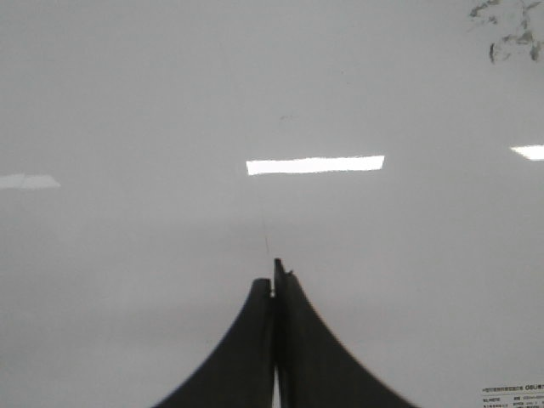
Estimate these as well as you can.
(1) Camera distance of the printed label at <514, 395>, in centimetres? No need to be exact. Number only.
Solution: 29
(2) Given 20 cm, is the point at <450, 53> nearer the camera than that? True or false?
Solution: False
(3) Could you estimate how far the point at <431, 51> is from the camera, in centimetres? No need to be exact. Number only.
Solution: 31
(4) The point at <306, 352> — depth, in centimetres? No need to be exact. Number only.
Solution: 8
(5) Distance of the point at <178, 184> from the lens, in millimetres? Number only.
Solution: 312
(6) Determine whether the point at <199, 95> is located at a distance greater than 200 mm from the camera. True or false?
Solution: True
